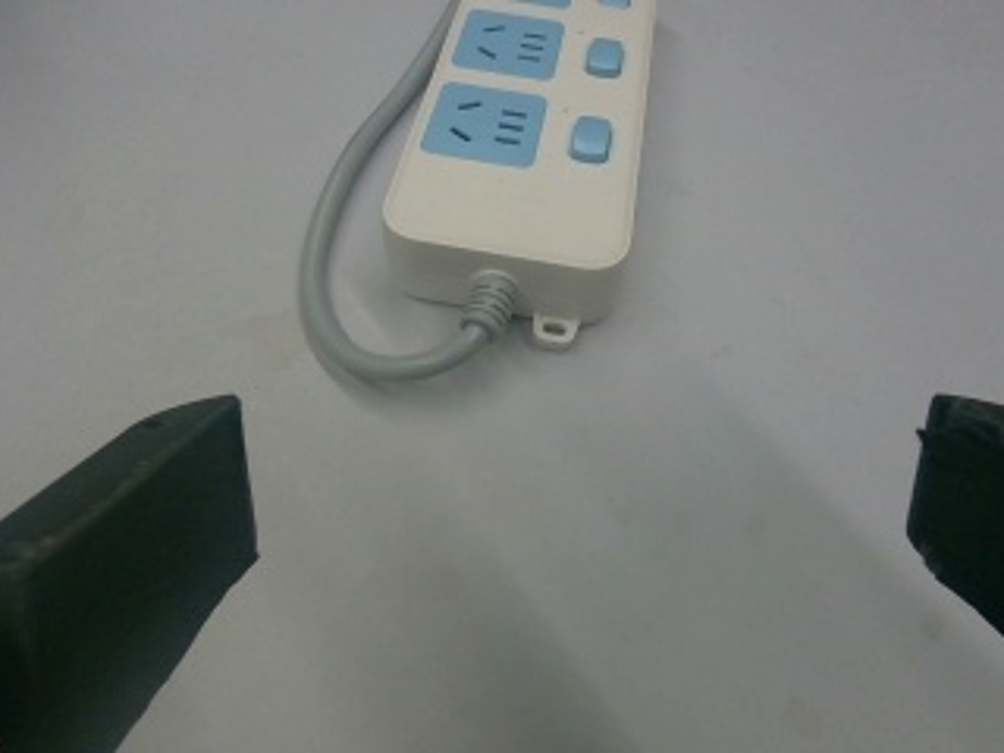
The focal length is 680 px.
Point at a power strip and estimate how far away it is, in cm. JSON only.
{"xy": [512, 183], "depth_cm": 19.5}
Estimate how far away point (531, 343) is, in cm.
20.2
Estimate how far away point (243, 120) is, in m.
0.246
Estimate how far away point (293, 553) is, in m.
0.168
